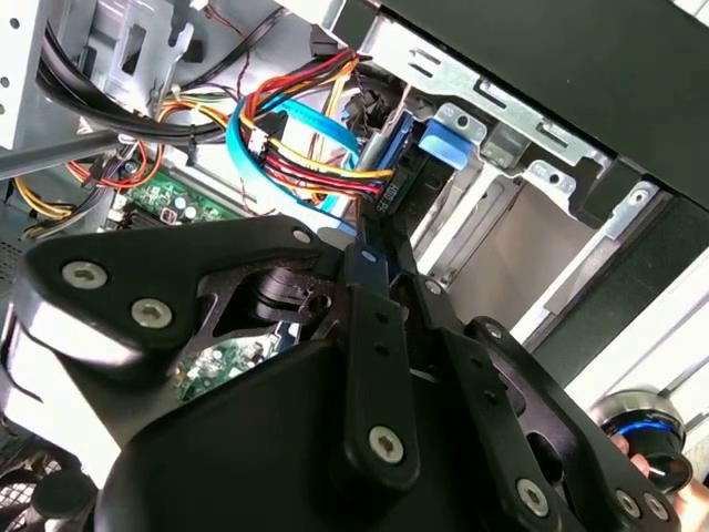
The camera is separated from the surface at [127, 334] by 6.5 centimeters.
Looking at the surface at [301, 269] and the surface at [151, 353], the camera sits closer to the surface at [151, 353].
The distance between the lens and the surface at [522, 88] is 12.4 centimeters.
The camera is separated from the surface at [485, 82] by 12.9 centimeters.
